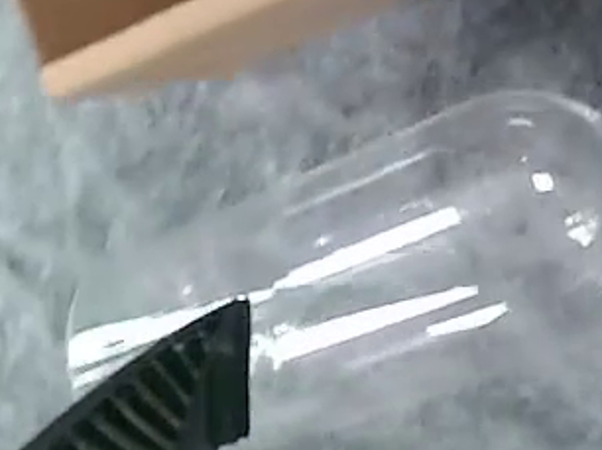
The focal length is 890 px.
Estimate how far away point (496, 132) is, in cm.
17.9
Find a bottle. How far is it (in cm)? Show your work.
Position in the image: (396, 274)
Endpoints: (358, 151), (459, 386)
Size in pixels = √((459 − 358)² + (386 − 151)²) = 256 px
True size ≈ 5.5 cm
Depth = focal length × true size ÷ size in pixels = 890 × 5.5 ÷ 256 = 19.1 cm
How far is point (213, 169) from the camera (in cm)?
21.4
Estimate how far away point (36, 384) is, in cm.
25.6
